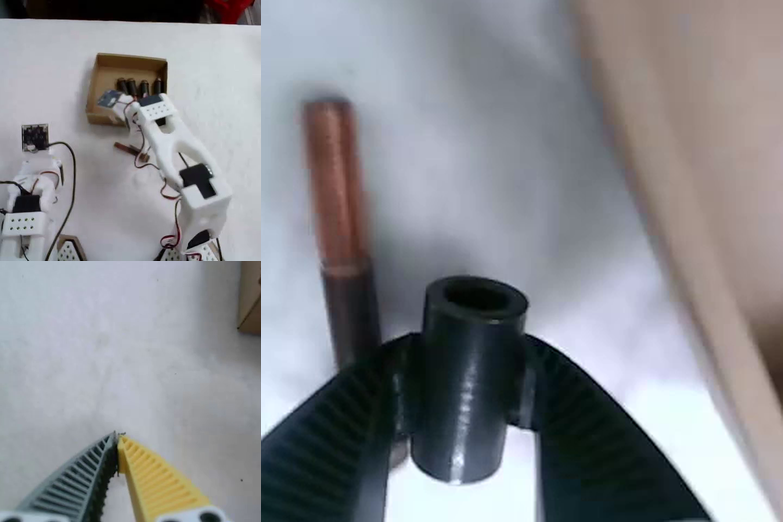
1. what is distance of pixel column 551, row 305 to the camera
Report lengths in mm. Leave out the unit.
127
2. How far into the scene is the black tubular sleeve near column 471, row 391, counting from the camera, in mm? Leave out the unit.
112
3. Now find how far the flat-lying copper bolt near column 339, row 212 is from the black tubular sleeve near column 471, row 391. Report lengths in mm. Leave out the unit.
40
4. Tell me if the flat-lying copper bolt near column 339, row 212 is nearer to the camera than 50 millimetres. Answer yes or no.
no
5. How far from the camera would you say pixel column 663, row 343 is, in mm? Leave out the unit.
131
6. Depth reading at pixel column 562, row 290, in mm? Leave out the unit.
125
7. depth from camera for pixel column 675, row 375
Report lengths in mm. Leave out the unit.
135
